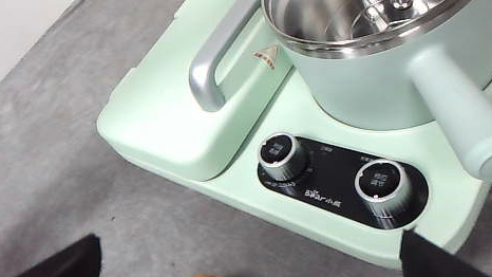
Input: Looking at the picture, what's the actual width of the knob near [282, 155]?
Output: 3.1 cm wide.
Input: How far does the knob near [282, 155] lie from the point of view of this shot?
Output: I'd say 35.1 cm.
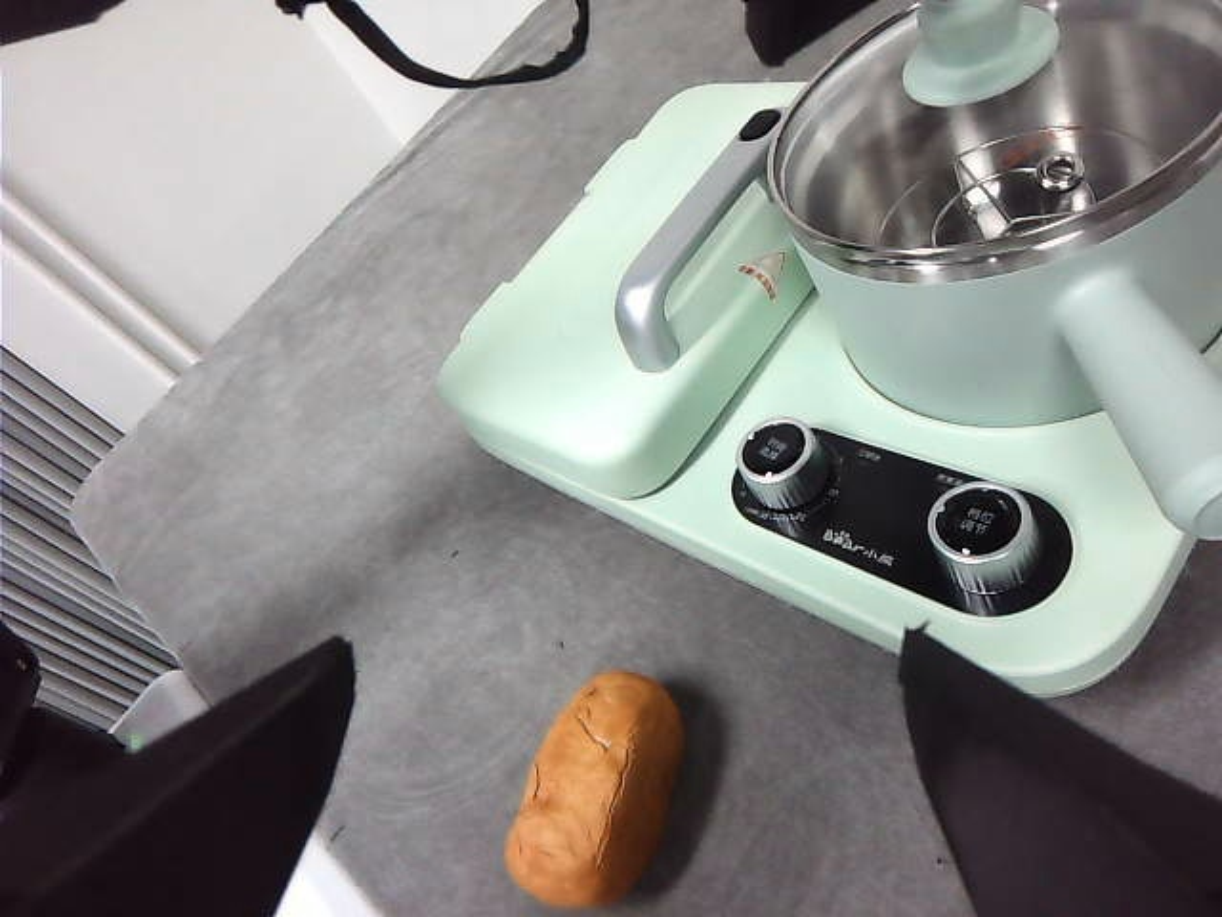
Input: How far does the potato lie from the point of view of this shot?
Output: I'd say 31.6 cm.
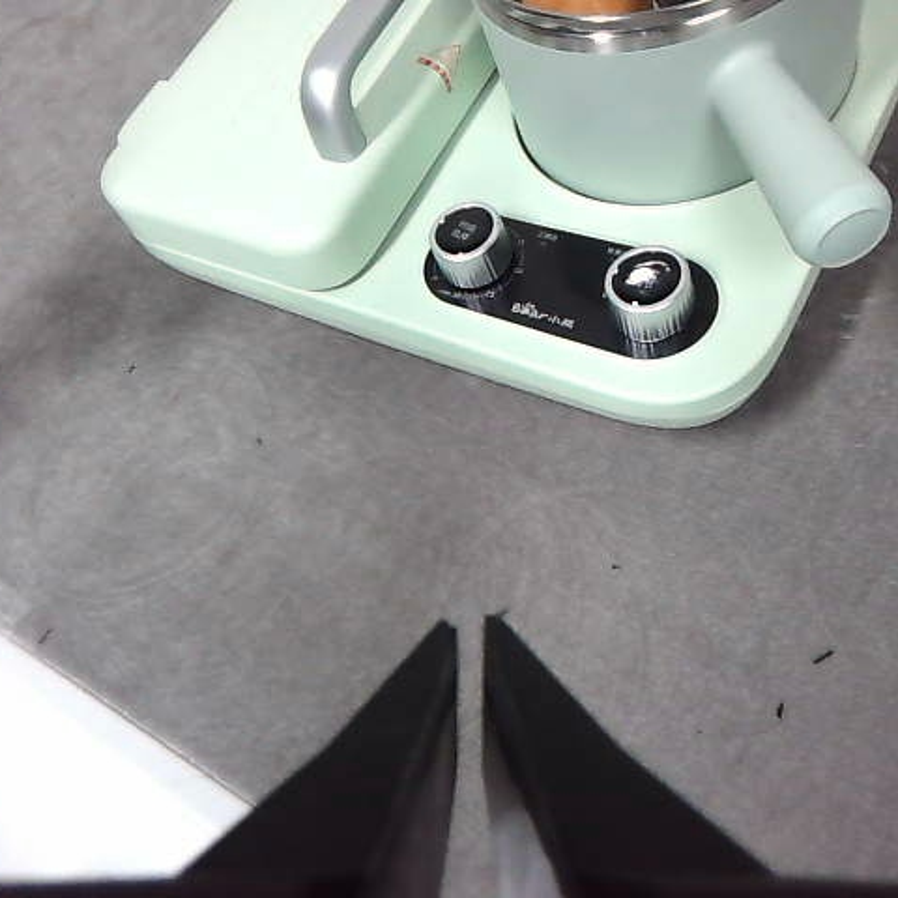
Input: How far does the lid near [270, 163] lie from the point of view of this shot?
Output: I'd say 39.8 cm.
